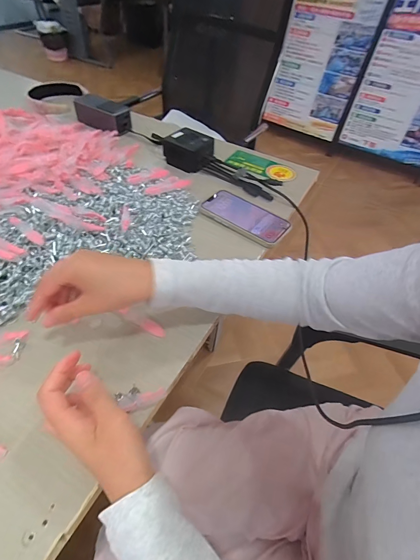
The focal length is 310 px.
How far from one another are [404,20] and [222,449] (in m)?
2.355

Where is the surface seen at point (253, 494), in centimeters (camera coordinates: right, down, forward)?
(5.1, 24.7, 36.3)

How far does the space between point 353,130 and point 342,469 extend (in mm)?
2142

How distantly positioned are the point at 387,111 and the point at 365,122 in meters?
0.124

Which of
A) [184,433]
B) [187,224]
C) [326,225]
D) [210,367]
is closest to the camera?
[184,433]

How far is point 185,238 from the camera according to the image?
1.576 ft

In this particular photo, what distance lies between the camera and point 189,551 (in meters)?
0.229

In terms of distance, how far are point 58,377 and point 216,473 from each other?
21.4cm

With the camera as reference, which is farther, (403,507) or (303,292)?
(303,292)

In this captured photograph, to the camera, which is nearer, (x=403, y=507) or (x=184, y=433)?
(x=403, y=507)

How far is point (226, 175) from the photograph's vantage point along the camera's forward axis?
604mm

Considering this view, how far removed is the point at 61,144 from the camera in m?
0.625

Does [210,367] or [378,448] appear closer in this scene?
[378,448]

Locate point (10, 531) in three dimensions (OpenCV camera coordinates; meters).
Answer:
(-0.157, 0.197, 0.247)

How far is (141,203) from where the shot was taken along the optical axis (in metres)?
0.506

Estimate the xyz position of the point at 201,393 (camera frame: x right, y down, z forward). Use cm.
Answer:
(-2.8, 37.1, 102.5)

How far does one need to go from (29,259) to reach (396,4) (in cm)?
232.1

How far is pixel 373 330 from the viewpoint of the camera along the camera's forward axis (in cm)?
29.4

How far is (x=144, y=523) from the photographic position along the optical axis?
0.727 ft

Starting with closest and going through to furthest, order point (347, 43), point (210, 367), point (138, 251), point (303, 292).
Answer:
1. point (303, 292)
2. point (138, 251)
3. point (210, 367)
4. point (347, 43)

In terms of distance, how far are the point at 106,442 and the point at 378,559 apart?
20.3cm

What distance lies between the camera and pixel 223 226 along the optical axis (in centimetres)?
50.9

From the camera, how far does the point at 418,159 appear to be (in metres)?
1.937
